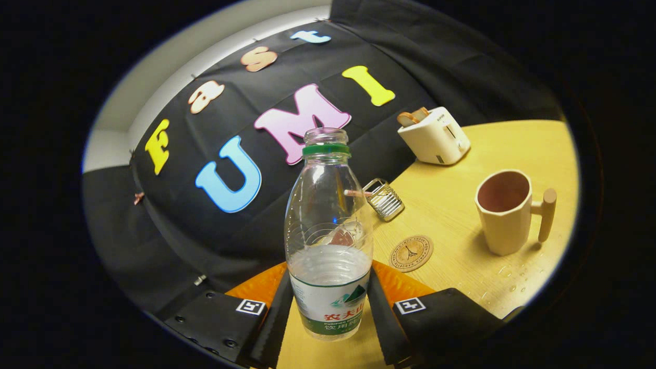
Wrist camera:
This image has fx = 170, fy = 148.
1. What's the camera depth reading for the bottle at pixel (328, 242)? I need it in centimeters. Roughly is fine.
9 centimeters
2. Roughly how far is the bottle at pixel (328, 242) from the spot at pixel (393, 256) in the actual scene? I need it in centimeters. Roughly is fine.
28 centimeters
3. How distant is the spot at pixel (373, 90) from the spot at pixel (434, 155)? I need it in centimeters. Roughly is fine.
49 centimeters
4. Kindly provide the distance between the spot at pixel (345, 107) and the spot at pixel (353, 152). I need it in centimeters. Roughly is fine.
24 centimeters
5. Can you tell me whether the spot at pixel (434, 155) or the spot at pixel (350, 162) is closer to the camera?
The spot at pixel (434, 155)
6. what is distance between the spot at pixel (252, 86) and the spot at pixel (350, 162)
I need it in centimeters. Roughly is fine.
64 centimeters
